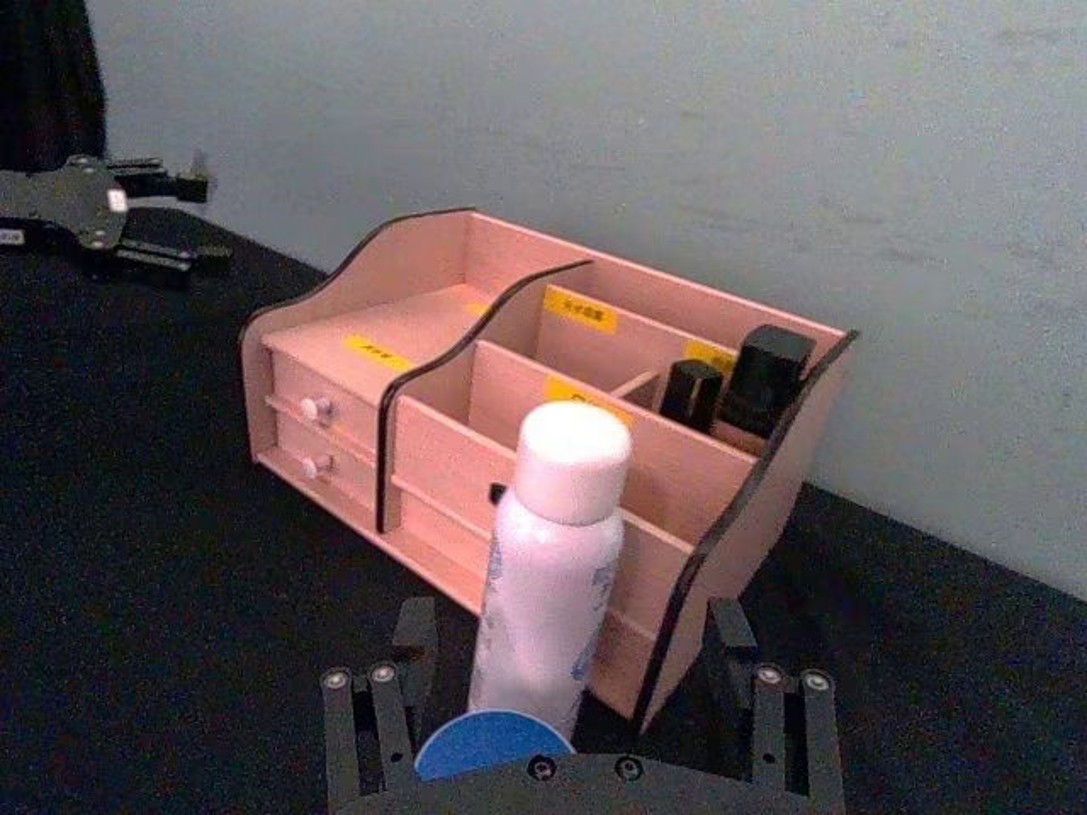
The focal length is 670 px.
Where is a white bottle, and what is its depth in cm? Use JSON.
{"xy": [556, 544], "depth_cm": 20.9}
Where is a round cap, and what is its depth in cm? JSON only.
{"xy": [574, 445], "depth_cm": 20.0}
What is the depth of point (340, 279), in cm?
41.3
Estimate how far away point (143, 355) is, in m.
0.517
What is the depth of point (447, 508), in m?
0.334
